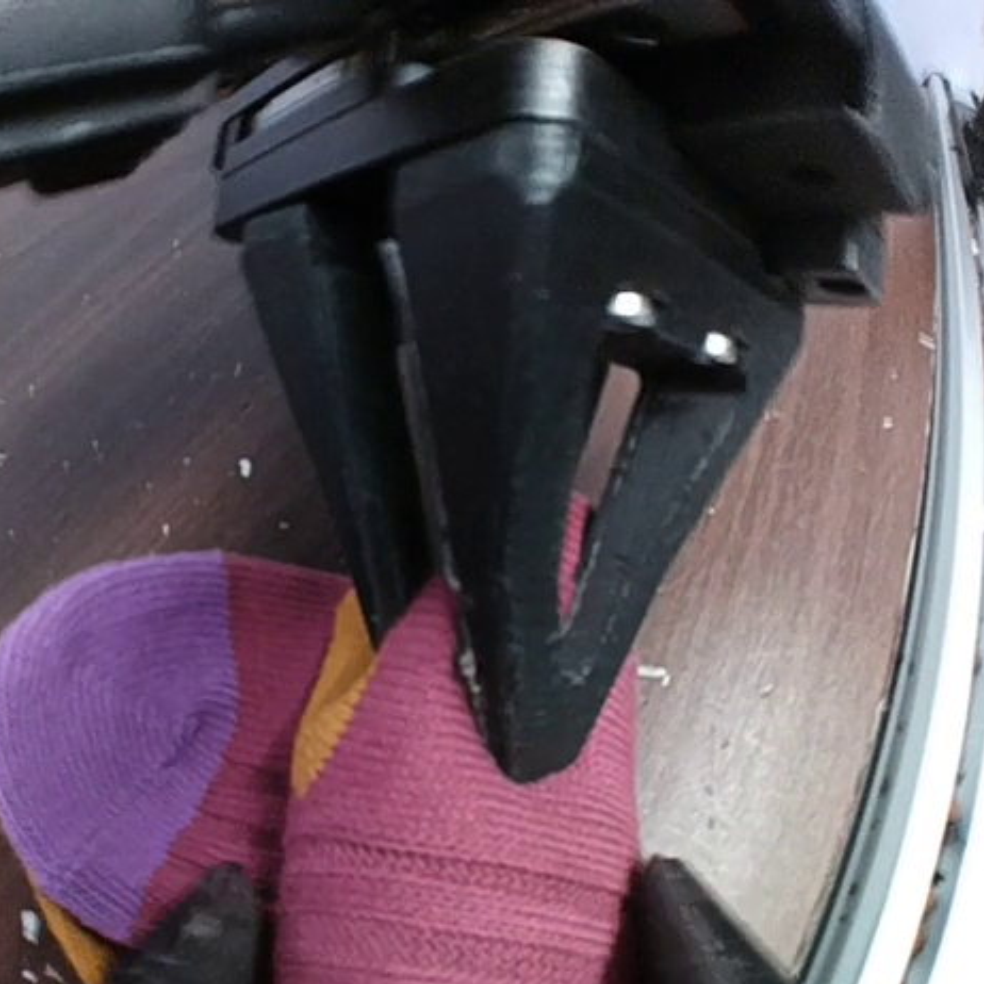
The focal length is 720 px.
Judging by the wrist camera, the tool tip reaches alignment with the magenta-purple sock near (444, 831) by moving up.
